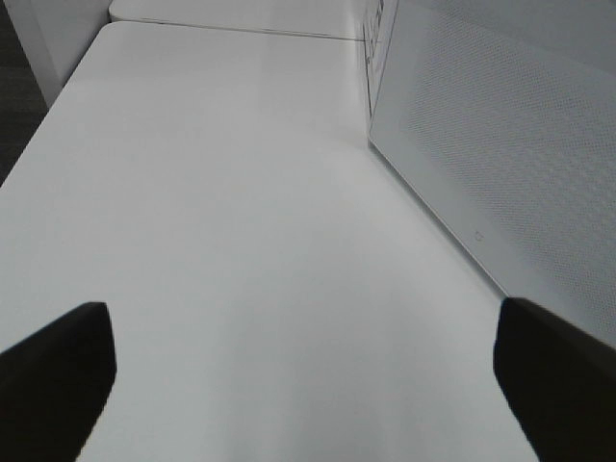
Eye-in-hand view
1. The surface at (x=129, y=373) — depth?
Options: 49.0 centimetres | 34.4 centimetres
34.4 centimetres
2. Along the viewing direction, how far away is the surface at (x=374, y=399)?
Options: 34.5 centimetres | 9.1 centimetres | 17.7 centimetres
34.5 centimetres
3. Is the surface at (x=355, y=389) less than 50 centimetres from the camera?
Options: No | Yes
Yes
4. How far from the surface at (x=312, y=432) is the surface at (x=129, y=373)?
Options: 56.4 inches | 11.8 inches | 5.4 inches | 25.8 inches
5.4 inches
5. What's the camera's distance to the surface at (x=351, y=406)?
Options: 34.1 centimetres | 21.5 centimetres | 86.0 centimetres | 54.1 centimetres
34.1 centimetres
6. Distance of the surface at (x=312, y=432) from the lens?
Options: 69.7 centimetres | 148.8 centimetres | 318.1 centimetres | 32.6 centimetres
32.6 centimetres
